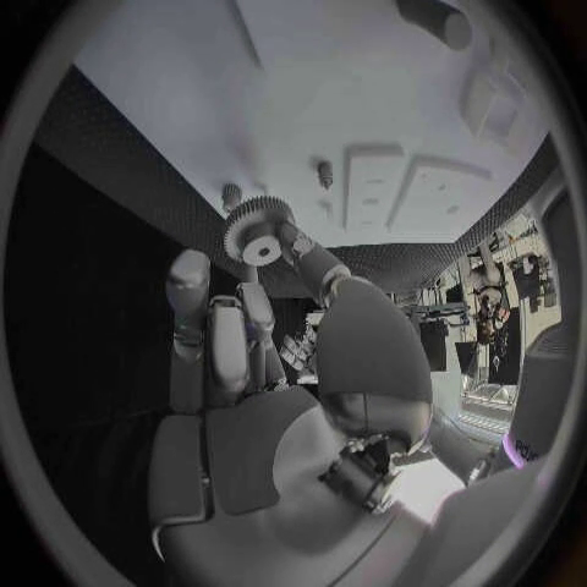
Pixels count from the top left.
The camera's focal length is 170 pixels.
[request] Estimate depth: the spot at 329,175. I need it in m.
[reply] 0.130 metres
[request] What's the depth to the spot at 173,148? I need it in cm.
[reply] 10.4 centimetres
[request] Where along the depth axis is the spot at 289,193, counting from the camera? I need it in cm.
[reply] 17.2 centimetres
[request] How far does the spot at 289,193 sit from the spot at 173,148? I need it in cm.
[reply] 12.5 centimetres
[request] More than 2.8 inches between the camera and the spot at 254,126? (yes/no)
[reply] yes
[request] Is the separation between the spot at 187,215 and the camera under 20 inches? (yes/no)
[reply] yes
